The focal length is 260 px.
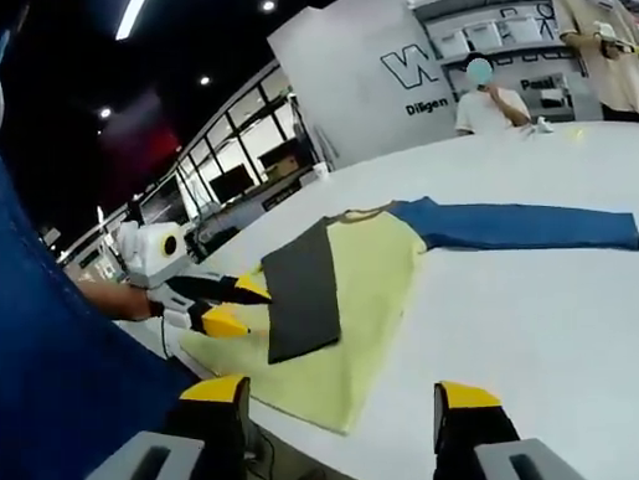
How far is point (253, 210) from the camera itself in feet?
8.886

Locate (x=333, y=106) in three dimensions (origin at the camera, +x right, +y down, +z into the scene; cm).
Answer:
(14.2, -157.0, 277.5)

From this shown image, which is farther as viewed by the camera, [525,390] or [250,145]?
[250,145]

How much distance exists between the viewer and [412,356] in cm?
19.4

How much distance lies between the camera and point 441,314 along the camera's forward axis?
8.70 inches

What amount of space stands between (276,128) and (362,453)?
14.693 feet

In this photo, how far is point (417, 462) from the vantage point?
4.37 inches

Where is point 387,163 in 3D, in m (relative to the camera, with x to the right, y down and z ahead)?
(0.272, -0.315, 1.004)

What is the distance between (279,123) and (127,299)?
167.07 inches

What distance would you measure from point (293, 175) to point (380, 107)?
124.4 centimetres

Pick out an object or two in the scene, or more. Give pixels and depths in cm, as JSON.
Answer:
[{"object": "dark panel", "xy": [304, 300], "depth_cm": 34.7}]

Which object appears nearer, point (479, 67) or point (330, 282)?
point (330, 282)

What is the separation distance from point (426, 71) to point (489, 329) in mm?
2890

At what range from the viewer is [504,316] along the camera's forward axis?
0.177 m

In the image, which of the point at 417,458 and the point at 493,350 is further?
the point at 493,350

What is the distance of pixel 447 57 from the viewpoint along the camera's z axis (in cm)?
157.3

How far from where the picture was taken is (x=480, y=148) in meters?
0.684

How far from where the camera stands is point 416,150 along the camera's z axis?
1029 mm
